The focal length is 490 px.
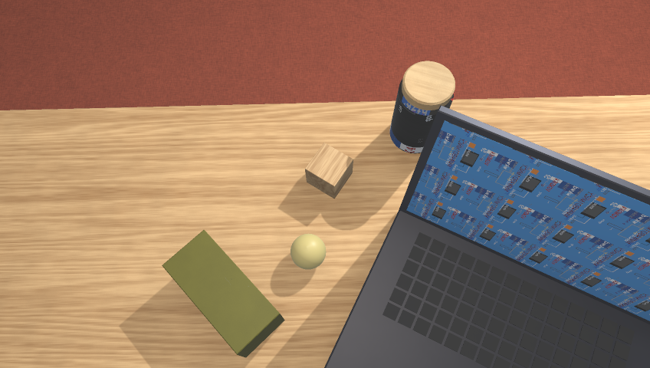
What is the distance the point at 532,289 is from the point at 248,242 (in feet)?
1.13

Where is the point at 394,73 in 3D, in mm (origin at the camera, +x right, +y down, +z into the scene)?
(217, -347, 1539)

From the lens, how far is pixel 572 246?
51.0 cm

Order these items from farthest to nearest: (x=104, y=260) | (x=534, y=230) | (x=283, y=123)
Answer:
(x=283, y=123), (x=104, y=260), (x=534, y=230)

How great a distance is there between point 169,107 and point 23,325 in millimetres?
329

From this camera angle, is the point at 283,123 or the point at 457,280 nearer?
the point at 457,280

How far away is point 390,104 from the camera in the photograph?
27.25 inches

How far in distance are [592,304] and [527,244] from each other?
0.11m

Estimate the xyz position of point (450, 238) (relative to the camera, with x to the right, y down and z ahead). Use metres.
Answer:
(0.154, 0.067, 0.604)

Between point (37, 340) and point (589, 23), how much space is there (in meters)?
1.73

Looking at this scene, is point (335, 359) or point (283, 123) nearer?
point (335, 359)

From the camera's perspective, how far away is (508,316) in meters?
0.57

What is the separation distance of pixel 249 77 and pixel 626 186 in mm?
1276

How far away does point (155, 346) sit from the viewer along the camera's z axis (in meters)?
0.57

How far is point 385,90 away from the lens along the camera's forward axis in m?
1.52

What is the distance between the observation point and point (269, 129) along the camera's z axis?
68.0 cm

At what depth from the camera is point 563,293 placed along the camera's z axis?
22.70 inches

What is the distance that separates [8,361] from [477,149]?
0.57 m

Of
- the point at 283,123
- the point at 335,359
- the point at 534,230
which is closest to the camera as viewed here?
the point at 534,230

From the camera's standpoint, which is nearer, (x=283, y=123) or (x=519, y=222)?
(x=519, y=222)

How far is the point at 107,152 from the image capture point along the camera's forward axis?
2.202ft

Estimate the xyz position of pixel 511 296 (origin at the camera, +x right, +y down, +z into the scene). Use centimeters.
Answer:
(21.8, 13.1, 57.5)

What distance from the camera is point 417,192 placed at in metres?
0.56
